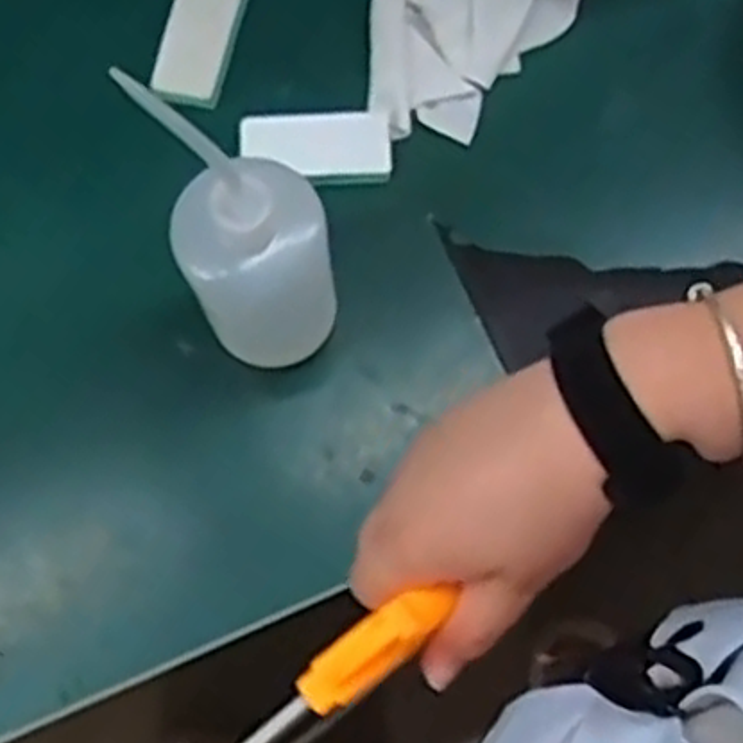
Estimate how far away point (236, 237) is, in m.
0.54
